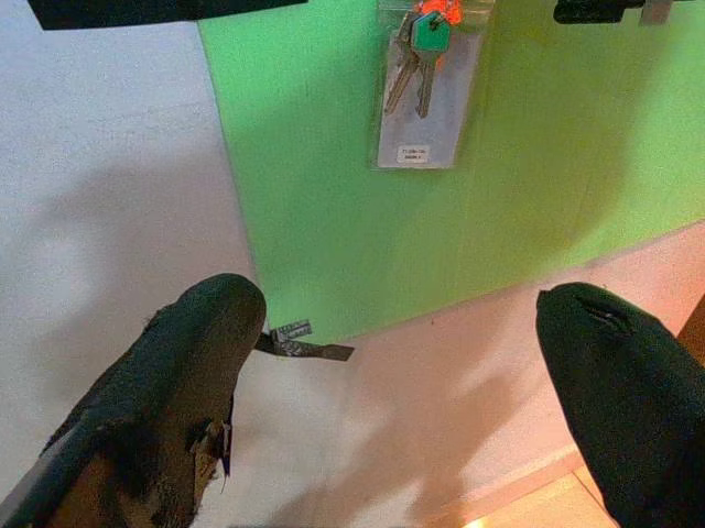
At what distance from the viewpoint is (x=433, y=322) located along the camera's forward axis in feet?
1.379

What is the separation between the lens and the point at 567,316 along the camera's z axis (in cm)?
8.9

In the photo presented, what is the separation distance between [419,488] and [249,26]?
0.682m

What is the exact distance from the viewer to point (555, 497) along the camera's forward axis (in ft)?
2.588

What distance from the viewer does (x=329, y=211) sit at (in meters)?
0.301

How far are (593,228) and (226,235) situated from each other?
339mm

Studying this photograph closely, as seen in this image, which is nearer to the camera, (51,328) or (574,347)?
(574,347)

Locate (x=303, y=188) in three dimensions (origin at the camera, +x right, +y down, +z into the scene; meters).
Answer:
(-0.033, -0.047, 0.284)

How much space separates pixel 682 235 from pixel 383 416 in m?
0.394

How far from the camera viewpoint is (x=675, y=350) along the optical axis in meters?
0.070

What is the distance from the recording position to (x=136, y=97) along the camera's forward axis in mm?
221

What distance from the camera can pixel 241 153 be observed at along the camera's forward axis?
257mm

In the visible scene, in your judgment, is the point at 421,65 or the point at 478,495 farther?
the point at 478,495

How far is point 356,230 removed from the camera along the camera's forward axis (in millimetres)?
318

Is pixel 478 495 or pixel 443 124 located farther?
pixel 478 495

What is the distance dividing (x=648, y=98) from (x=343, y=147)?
0.256 metres

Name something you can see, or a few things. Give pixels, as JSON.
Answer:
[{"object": "clear tag", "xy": [441, 130]}]

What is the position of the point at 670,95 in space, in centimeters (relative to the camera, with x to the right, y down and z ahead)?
(25.3, -13.6, 36.0)
